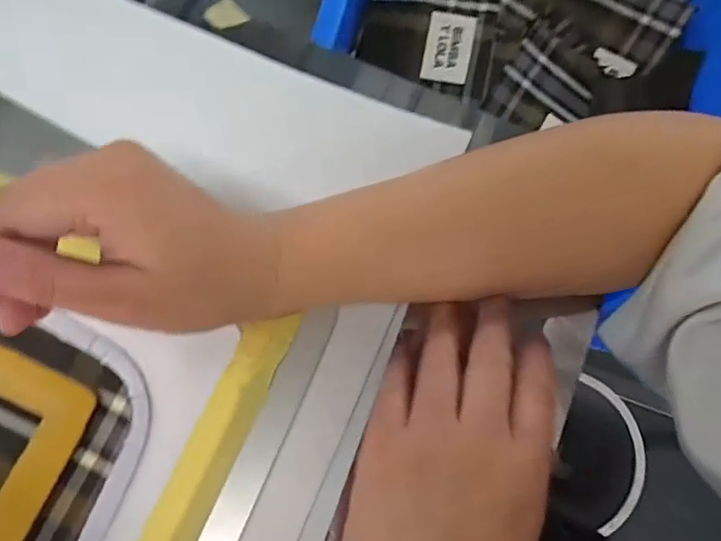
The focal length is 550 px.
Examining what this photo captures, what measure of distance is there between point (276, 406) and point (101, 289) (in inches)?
4.13

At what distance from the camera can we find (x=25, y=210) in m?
0.178

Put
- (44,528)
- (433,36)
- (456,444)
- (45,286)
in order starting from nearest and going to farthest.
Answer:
(45,286) < (456,444) < (44,528) < (433,36)

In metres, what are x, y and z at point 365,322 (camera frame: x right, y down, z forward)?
(0.002, 0.028, 0.280)

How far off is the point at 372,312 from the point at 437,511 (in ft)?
0.375

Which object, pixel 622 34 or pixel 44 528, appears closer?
pixel 44 528

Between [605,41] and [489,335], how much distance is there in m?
0.451

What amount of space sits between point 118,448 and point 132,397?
0.077ft

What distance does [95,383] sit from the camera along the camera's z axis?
0.251 meters

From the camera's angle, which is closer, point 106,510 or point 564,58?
point 106,510

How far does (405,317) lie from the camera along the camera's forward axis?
28.0cm

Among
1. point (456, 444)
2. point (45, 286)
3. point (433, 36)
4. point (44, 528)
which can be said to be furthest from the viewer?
point (433, 36)

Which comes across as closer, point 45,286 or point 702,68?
point 45,286

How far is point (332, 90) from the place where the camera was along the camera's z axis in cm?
32.5

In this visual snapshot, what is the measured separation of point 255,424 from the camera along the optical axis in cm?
25.4

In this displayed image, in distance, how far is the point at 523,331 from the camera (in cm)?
24.9

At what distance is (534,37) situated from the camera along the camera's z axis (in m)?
0.540

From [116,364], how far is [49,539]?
0.081m

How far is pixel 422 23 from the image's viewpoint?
53.2 centimetres

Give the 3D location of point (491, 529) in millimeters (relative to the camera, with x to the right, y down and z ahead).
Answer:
(46, 92, 191)

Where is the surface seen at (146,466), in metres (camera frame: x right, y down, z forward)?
(-0.100, 0.091, 0.244)

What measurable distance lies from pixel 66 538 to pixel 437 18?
19.86 inches

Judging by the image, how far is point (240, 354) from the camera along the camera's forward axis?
26.4 cm
